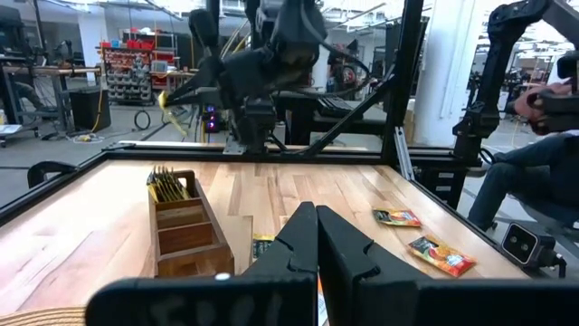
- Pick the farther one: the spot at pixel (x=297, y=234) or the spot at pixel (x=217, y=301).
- The spot at pixel (x=297, y=234)
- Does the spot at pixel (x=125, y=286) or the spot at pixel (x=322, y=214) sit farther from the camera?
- The spot at pixel (x=322, y=214)
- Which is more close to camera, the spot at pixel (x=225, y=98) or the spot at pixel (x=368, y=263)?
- The spot at pixel (x=368, y=263)
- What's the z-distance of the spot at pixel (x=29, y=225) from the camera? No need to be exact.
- 0.37 m
